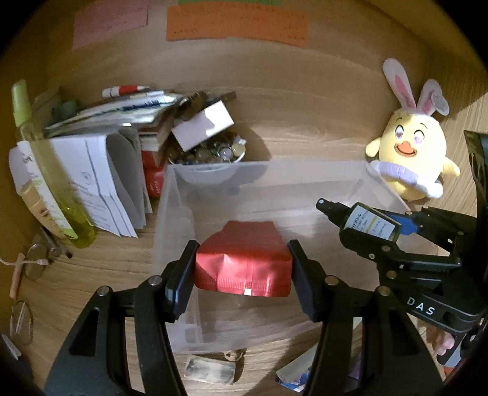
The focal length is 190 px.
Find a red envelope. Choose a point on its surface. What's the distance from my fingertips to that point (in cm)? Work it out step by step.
Where the fingertips would meet: pixel (243, 245), depth ≈ 13.1 cm
Red envelope: pixel (246, 259), depth ≈ 9.5 cm
Forward = object depth - fingertip depth = 9.5 - 13.1 = -3.6 cm
Right of the fingertips ≈ 0.2 cm
Down from the fingertips ≈ -0.2 cm
Straight-line distance = sqrt(forward^2 + right^2 + down^2) = sqrt((-3.6)^2 + 0.2^2 + (-0.2)^2) = 3.6 cm
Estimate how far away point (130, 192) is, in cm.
17.6
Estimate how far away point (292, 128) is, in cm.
30.4
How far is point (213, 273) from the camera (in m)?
0.093
